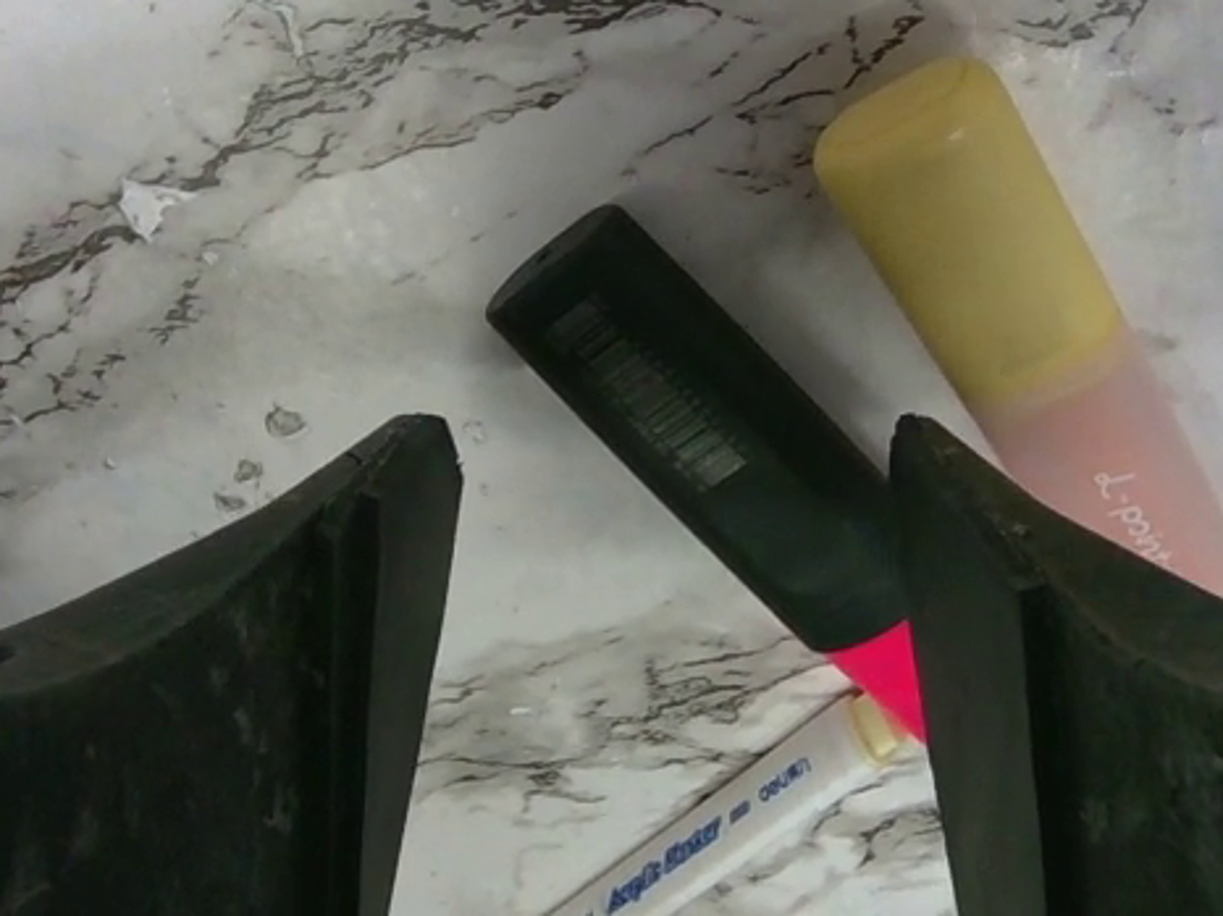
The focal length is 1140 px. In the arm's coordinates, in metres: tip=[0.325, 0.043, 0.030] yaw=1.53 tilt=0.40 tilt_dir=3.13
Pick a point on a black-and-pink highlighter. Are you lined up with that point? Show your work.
Black-and-pink highlighter: pixel (707, 434)
Where the gripper would land: (671, 424)
Error right in the picture ≈ 0.005 m
Error up in the picture ≈ -0.002 m
Picture right, in the arm's axes = (cos(yaw), sin(yaw)) = (cos(1.53), sin(1.53)) = (0.041, 0.999)
Picture up, in the arm's axes = (-sin(yaw), cos(yaw)) = (-0.999, 0.041)
Move = error right × picture right + error up × picture up = 0.005 × (0.041, 0.999) + (-0.002) × (-0.999, 0.041) = (0.002, 0.005) m
Target = tip + move = (0.325, 0.043) + (0.002, 0.005) = (0.327, 0.048) m
Length of the move = √(0.002² + 0.005²) = 0.005 m
Lined up (within 0.02 m)? 0.005 < 0.02, so yes
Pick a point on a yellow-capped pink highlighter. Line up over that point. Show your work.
Yellow-capped pink highlighter: pixel (1022, 311)
Where the gripper would land: (671, 424)
Error right in the picture ≈ 0.043 m
Error up in the picture ≈ 0.019 m
Picture right, in the arm's axes = (cos(yaw), sin(yaw)) = (cos(1.53), sin(1.53)) = (0.041, 0.999)
Picture up, in the arm's axes = (-sin(yaw), cos(yaw)) = (-0.999, 0.041)
Move = error right × picture right + error up × picture up = 0.043 × (0.041, 0.999) + 0.019 × (-0.999, 0.041) = (-0.017, 0.044) m
Target = tip + move = (0.325, 0.043) + (-0.017, 0.044) = (0.308, 0.087) m
Length of the move = √((-0.017)² + 0.044²) = 0.047 m
Lined up before the move (within 0.02 m)? 0.047 ≥ 0.02, so no
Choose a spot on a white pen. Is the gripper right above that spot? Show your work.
White pen: pixel (730, 825)
Where the gripper would land: (671, 424)
Error right in the picture ≈ 0.008 m
Error up in the picture ≈ -0.093 m
Picture right, in the arm's axes = (cos(yaw), sin(yaw)) = (cos(1.53), sin(1.53)) = (0.041, 0.999)
Picture up, in the arm's axes = (-sin(yaw), cos(yaw)) = (-0.999, 0.041)
Move = error right × picture right + error up × picture up = 0.008 × (0.041, 0.999) + (-0.093) × (-0.999, 0.041) = (0.093, 0.004) m
Target = tip + move = (0.325, 0.043) + (0.093, 0.004) = (0.418, 0.047) m
Length of the move = √(0.093² + 0.004²) = 0.093 m
Lined up (within 0.02 m)? 0.093 ≥ 0.02, so no
